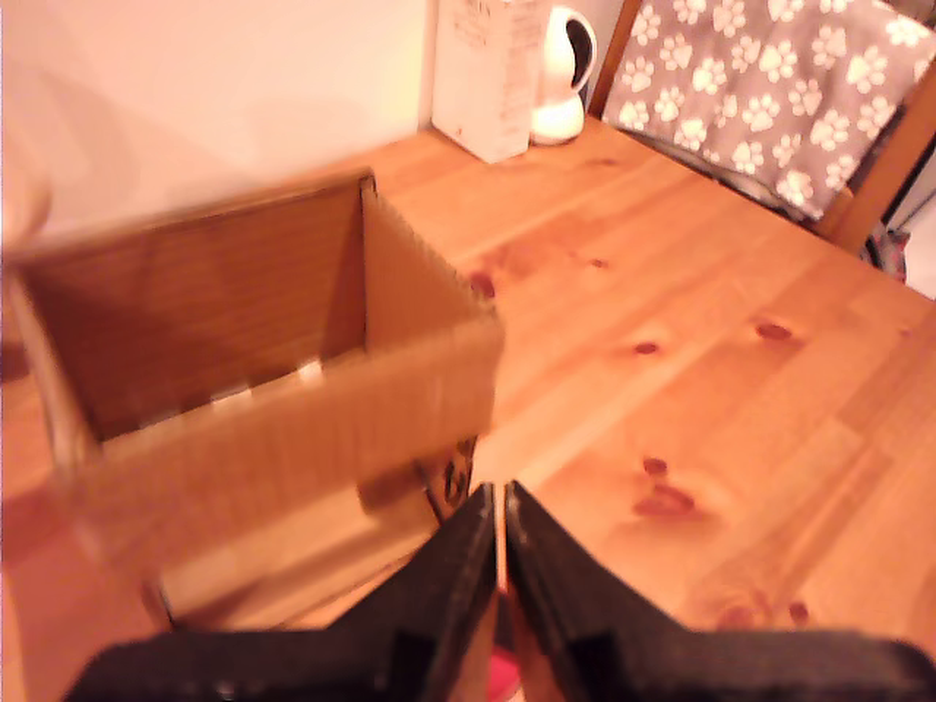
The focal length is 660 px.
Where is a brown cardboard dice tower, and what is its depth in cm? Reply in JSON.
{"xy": [167, 315], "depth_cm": 28.4}
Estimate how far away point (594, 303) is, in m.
0.518
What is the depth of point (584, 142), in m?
0.693
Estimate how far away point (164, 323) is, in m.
0.286
